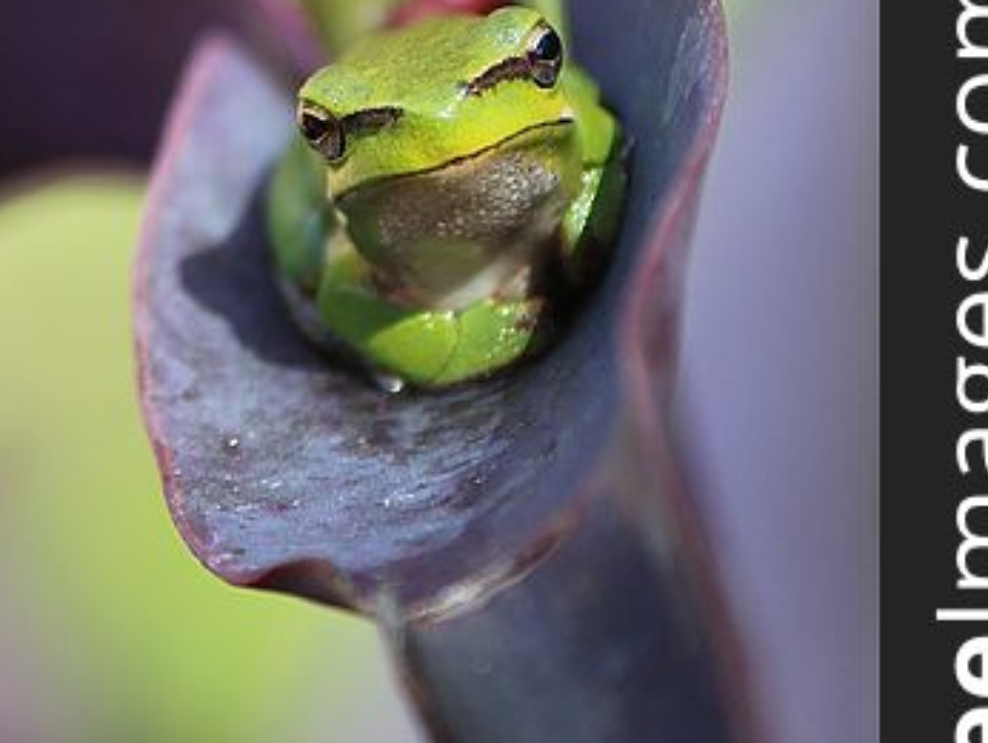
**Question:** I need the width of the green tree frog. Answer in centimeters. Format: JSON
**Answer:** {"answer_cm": 1.6}

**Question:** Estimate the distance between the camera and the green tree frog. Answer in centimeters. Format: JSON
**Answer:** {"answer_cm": 18.5}

